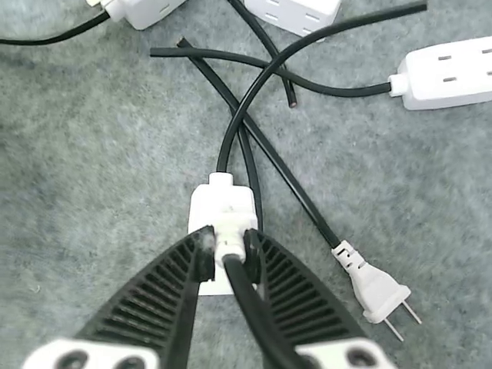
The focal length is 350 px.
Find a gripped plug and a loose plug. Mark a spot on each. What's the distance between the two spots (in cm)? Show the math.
Gripped plug: at (228, 250), depth ≈ 11.9 cm
Loose plug: at (380, 292), depth ≈ 16.6 cm
Gap across the image ≈ 7.6 cm
Depth gap = 16.6 − 11.9 = 4.7 cm
Distance = √(gap across the image² + depth gap²) = √(7.6² + 4.7²) = 8.9 cm
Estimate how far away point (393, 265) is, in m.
0.182
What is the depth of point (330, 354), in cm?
7.5
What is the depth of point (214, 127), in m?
0.190
